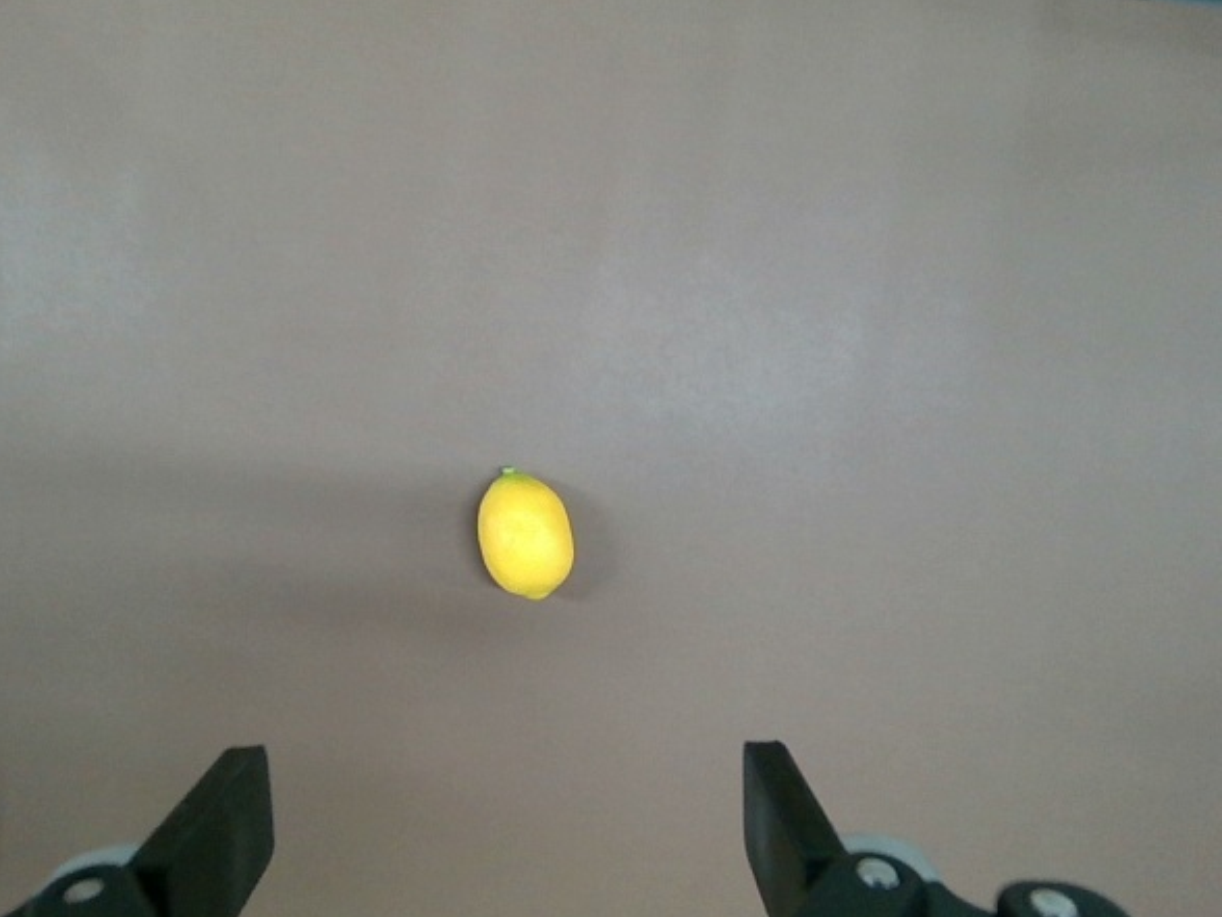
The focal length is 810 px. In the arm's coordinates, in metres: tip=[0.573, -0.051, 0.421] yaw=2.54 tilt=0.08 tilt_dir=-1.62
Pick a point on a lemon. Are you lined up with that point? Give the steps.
Lemon: at (526, 541)
Going straight down, the gripper lands at: (566, 518)
Error right in the picture ≈ -0.027 m
Error up in the picture ≈ -0.012 m
Picture right, in the arm's axes = (cos(yaw), sin(yaw)) = (cos(2.54), sin(2.54)) = (-0.824, 0.566)
Picture up, in the arm's axes = (-sin(yaw), cos(yaw)) = (-0.566, -0.824)
Move = error right × picture right + error up × picture up = -0.027 × (-0.824, 0.566) + (-0.012) × (-0.566, -0.824) = (0.029, -0.005) m
New position = tip + move = (0.573, -0.051) + (0.029, -0.005) = (0.602, -0.056) m
Length of the move = √(0.029² + (-0.005)²) = 0.029 m
Lined up (within 0.02 m)? 0.029 ≥ 0.02, so no
